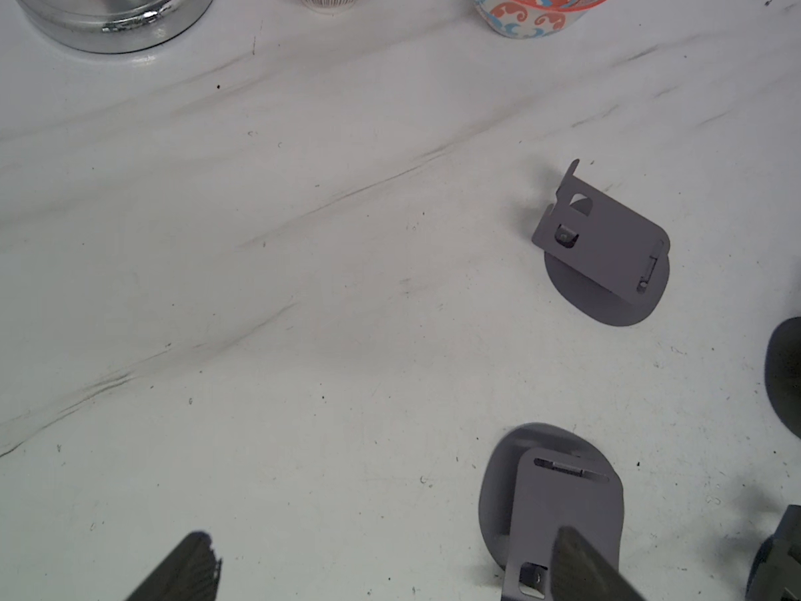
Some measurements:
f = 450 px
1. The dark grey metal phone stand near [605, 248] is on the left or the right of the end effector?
right
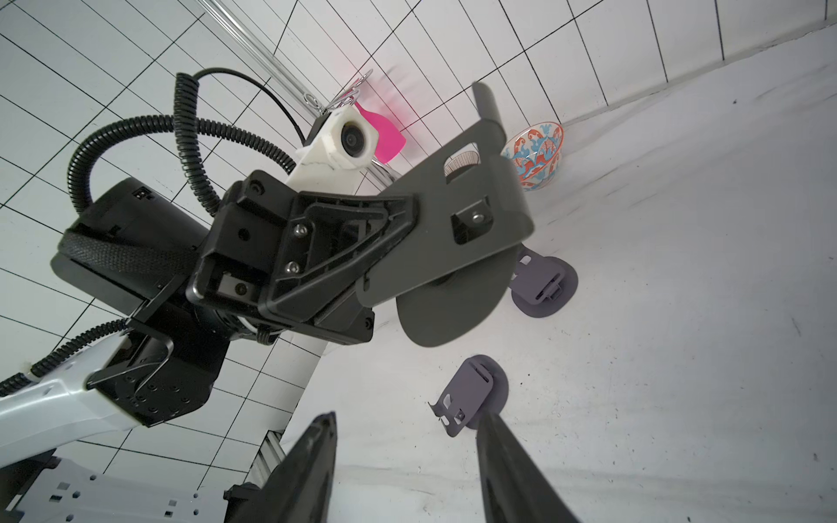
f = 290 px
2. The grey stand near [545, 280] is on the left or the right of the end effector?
right
